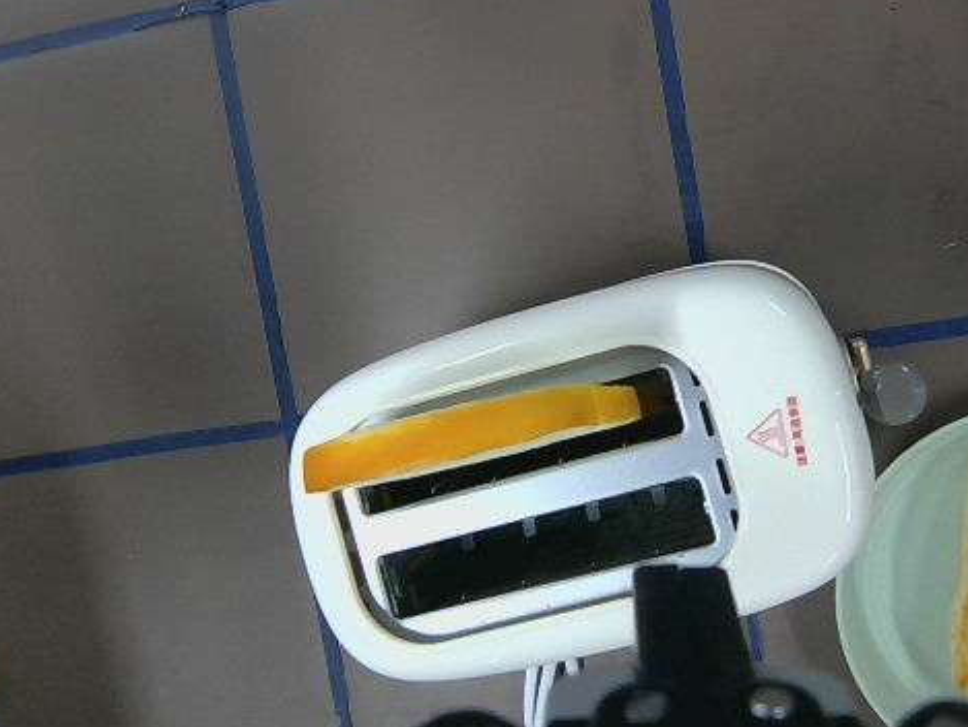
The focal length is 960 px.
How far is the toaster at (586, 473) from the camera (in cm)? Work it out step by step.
Real size ≈ 22.0 cm
Edges: (302, 547), (858, 403)
Size in pixels = √((858 − 302)² + (547 − 403)²) = 574 px
Depth = focal length × real size ÷ size in pixels = 960 × 22.0 ÷ 574 = 36.8 cm
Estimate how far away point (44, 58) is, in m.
0.551
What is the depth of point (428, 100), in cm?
52.1
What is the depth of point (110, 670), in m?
0.579
